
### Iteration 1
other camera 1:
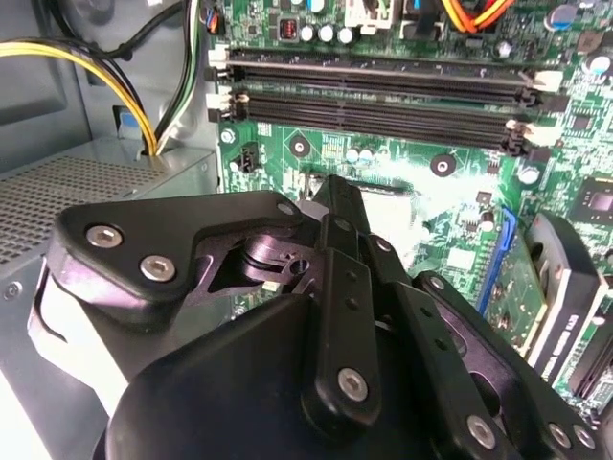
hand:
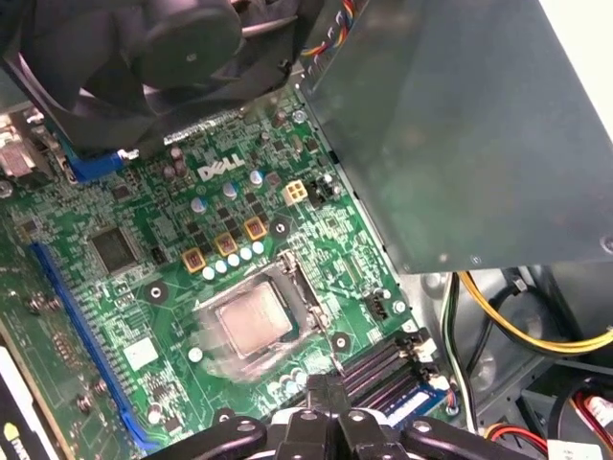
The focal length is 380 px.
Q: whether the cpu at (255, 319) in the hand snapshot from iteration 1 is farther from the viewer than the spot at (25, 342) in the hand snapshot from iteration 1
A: yes
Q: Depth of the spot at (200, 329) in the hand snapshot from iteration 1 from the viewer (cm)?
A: The depth is 19.9 cm.

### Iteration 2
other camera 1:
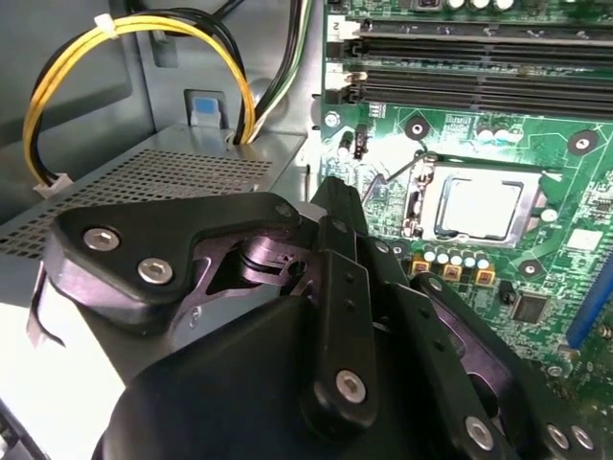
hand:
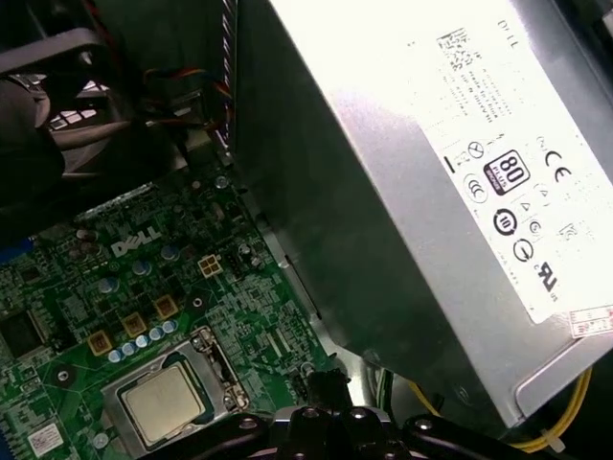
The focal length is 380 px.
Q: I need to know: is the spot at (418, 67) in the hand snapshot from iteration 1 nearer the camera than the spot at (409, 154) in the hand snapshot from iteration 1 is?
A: yes
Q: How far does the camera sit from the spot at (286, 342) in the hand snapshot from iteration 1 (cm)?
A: 20.9 cm from the camera.
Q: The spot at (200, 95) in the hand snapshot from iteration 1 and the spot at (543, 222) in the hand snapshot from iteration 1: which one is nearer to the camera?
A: the spot at (543, 222) in the hand snapshot from iteration 1
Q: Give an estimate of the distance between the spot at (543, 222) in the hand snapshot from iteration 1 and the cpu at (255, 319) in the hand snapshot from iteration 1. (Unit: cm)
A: About 14.1 cm.
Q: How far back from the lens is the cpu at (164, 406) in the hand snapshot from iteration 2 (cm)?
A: Looks like 19.6 cm.
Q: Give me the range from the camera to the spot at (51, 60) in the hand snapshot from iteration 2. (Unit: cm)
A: Maybe 8.0 cm.
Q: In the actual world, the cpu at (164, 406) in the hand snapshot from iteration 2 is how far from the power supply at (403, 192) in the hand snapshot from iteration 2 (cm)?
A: They're about 17.5 cm apart.
